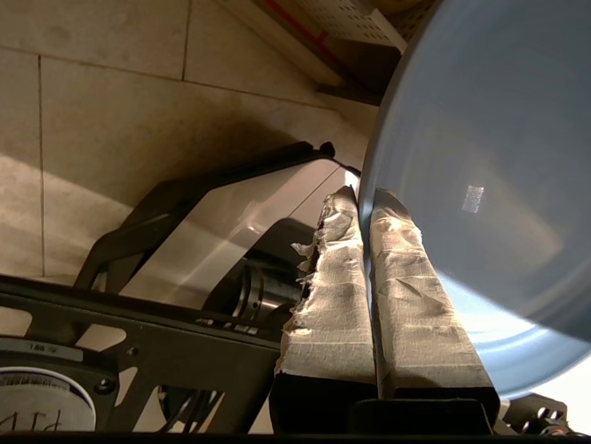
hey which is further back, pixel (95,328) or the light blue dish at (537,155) Pixel (95,328).
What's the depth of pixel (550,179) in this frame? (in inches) Approximately 7.0 in.
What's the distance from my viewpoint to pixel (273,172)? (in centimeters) Roughly 48.8 cm.
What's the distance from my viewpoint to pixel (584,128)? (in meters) I'd say 0.172 m.
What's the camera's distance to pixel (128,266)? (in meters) Estimated at 0.490 m.
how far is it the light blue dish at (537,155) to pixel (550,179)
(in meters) Roughly 0.016 m in a straight line.
